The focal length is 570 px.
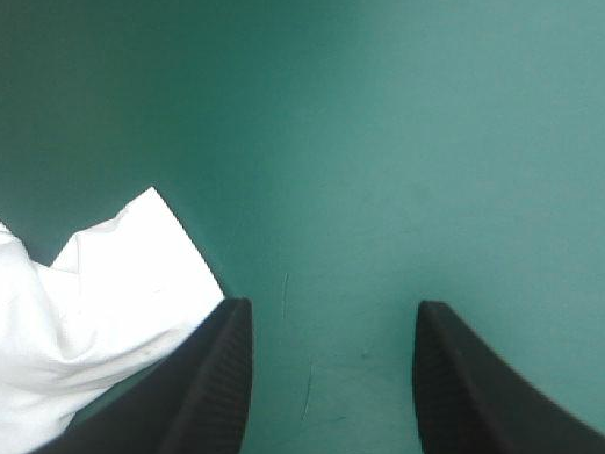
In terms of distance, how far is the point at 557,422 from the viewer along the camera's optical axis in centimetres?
7.7

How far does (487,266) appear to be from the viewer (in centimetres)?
33.3

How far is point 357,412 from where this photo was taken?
34.0 cm

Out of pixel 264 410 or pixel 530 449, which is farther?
pixel 264 410

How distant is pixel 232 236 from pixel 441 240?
0.13m

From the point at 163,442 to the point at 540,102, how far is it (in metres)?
0.33

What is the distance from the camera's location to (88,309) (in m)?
0.35

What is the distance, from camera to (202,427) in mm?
84

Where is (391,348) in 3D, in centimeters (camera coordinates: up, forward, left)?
(-7.1, 34.0, -5.2)

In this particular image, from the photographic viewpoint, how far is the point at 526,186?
333 millimetres

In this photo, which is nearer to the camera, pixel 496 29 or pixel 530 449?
pixel 530 449

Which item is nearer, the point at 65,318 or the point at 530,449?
the point at 530,449

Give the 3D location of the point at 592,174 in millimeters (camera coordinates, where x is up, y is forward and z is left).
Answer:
(30, 325, -167)

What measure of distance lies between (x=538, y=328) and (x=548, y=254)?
0.04m

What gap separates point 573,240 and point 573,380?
76mm

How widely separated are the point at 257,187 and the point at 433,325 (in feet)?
0.90

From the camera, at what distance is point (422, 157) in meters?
0.35

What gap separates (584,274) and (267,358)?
0.19 meters

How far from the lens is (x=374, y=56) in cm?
36.4

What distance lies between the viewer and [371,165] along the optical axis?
1.167 ft

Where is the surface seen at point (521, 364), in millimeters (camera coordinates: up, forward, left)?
(-76, 323, -122)
